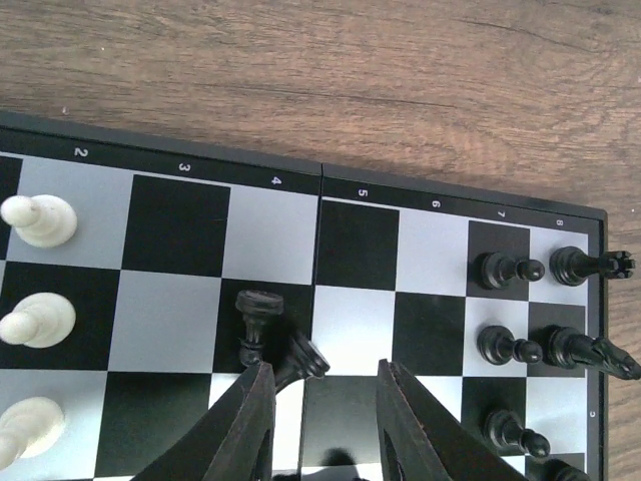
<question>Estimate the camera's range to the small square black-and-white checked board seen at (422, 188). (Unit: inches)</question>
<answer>6.2in.</answer>
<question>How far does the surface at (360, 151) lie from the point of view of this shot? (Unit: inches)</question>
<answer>It's 6.7in away.</answer>
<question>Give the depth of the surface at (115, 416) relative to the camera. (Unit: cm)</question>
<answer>Estimated at 12.1cm.</answer>
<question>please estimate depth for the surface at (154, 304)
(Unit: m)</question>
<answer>Somewhere near 0.127m.</answer>
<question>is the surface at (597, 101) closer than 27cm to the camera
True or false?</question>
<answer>true</answer>
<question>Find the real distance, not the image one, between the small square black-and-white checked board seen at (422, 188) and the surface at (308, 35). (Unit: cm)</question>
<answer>Roughly 8.3cm in a straight line.</answer>
